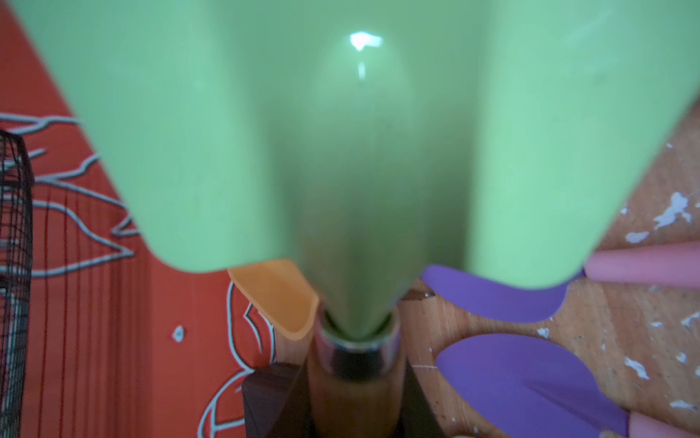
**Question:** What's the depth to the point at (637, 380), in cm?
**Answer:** 14.6

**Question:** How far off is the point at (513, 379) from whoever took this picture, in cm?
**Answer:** 18.3

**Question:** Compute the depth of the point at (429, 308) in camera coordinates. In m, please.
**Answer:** 0.235

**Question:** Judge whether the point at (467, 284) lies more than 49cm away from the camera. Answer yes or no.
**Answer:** No

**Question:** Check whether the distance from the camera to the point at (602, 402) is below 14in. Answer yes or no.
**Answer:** Yes

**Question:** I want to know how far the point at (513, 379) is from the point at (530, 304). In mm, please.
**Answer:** 56

